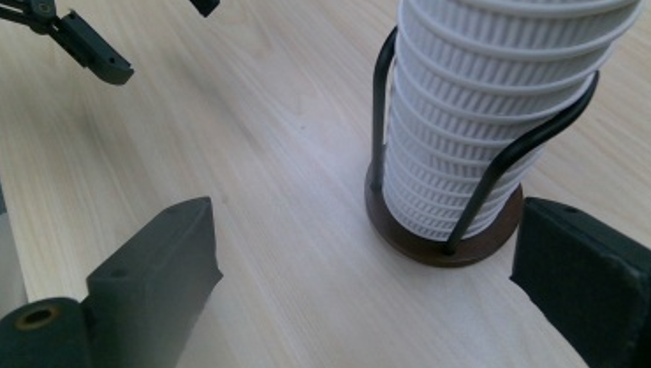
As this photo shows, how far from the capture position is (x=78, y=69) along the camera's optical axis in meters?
0.376

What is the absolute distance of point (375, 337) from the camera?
233 mm

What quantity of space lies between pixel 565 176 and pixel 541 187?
0.021m

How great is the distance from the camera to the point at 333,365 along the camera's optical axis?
0.227 m

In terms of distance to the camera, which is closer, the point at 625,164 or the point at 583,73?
the point at 583,73

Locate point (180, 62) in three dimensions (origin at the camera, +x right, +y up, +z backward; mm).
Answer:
(-138, 115, -366)

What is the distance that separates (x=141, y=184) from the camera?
0.303m

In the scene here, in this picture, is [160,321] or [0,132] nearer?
[160,321]

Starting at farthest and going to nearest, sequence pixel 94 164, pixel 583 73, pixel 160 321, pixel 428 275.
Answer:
1. pixel 94 164
2. pixel 428 275
3. pixel 583 73
4. pixel 160 321

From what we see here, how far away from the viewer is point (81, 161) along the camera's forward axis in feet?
1.051

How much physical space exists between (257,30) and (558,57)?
0.313m

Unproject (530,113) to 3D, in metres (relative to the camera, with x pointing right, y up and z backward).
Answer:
(0.076, 0.026, -0.142)

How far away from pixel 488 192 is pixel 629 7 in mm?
83

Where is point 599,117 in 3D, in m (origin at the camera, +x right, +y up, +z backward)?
(0.212, 0.052, -0.293)

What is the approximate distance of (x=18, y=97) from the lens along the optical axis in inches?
14.39

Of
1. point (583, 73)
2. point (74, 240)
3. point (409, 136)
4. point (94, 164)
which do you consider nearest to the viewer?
point (583, 73)

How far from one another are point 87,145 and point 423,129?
294mm

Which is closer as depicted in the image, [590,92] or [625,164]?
[590,92]

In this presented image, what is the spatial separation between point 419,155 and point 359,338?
0.400 ft

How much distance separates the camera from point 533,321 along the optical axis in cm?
22.8

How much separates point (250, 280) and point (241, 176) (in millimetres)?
83

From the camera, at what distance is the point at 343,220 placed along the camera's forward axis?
272 millimetres

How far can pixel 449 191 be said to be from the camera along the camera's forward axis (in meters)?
0.192
